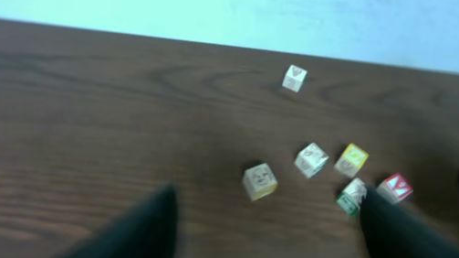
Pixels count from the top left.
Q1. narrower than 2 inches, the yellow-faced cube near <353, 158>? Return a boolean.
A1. True

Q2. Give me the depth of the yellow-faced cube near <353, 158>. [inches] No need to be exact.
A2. 16 inches.

